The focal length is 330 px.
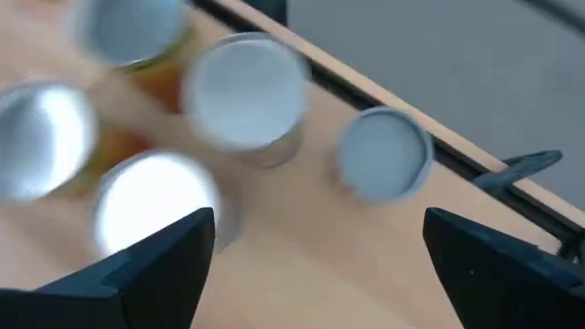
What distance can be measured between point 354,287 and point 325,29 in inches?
45.13

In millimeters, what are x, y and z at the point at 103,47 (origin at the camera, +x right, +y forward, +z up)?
(-110, 193, 68)

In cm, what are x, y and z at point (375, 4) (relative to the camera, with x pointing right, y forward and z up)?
(31.5, 125.7, 60.7)

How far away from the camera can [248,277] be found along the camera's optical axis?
0.890 ft

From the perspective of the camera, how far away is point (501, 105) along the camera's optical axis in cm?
120.9

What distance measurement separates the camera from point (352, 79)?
0.316 metres

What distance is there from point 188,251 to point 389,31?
52.39 inches

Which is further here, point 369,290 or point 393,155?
point 369,290

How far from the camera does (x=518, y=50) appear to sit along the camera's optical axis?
4.066ft

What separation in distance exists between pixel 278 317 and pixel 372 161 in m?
0.147

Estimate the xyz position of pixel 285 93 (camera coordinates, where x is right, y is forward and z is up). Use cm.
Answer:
(-0.4, 18.8, 4.0)

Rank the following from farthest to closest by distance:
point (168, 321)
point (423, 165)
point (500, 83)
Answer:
point (500, 83) → point (423, 165) → point (168, 321)

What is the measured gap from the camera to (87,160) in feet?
0.608

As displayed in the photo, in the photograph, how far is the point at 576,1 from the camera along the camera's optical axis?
126.9cm

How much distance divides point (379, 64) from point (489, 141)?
0.482 meters

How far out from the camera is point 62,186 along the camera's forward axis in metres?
0.183

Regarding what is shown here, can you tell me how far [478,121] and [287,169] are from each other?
45.25 inches

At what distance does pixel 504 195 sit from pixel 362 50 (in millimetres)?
1045

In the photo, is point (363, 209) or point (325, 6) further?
point (325, 6)

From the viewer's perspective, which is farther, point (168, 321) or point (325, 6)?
point (325, 6)

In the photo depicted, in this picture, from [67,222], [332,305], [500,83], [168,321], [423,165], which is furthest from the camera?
[500,83]

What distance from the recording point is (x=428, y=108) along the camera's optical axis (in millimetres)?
1204

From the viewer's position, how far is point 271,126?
0.185 meters
